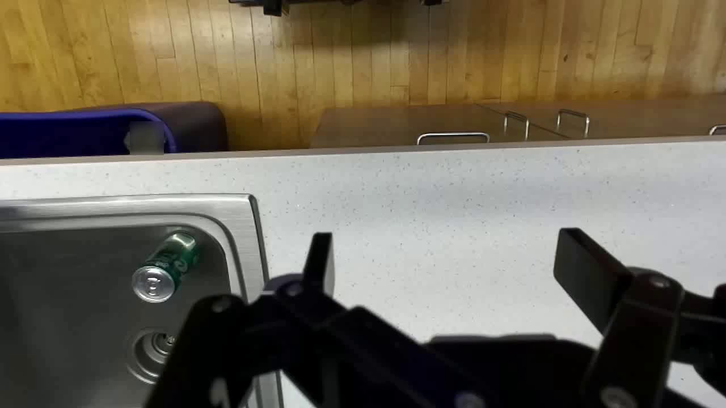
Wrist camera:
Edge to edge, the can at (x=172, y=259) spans 2.0 inches.
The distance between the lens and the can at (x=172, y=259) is 20.9 inches.
